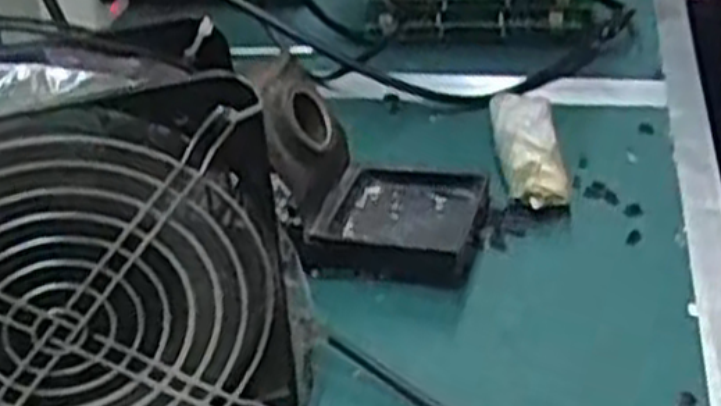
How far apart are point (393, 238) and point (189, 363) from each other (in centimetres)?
14.3

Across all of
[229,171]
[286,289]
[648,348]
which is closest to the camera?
[229,171]

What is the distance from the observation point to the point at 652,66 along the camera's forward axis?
63.4 centimetres

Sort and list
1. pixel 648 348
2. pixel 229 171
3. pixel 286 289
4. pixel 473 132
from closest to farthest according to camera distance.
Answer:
1. pixel 229 171
2. pixel 286 289
3. pixel 648 348
4. pixel 473 132

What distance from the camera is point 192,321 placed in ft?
1.212

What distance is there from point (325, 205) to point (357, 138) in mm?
138

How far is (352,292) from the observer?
476 millimetres

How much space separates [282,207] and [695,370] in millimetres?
182

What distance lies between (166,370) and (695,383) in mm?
199

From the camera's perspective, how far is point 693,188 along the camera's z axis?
1.721 ft

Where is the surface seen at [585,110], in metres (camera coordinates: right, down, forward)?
(0.122, -0.050, 0.596)

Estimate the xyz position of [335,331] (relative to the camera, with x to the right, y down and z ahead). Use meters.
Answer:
(-0.010, 0.051, 0.435)

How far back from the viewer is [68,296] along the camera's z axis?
350 mm

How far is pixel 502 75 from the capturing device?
0.624m

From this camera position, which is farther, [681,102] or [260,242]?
[681,102]

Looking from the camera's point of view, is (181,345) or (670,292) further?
(670,292)

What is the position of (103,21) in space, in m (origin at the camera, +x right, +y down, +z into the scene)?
(-0.144, -0.101, 0.613)

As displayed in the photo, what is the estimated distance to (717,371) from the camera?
42.2cm

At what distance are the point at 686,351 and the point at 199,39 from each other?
227 millimetres

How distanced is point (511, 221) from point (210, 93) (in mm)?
212

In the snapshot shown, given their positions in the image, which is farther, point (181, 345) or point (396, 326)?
point (396, 326)

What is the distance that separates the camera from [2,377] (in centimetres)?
35.8

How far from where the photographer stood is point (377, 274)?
0.482 meters
